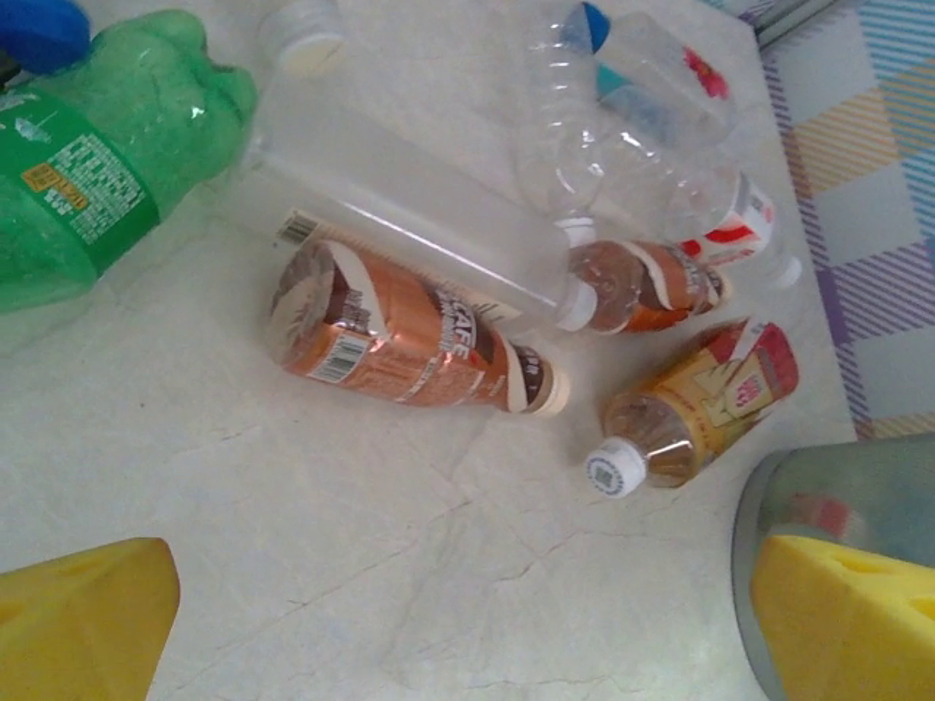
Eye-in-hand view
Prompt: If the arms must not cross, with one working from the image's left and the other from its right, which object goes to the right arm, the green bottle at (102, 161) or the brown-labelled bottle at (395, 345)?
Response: The brown-labelled bottle

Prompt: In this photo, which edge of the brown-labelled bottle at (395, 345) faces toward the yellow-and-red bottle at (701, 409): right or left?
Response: Right

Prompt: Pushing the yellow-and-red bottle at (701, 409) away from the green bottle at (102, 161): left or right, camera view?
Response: Right

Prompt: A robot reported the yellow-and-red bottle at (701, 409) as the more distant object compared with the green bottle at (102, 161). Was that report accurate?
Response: Yes

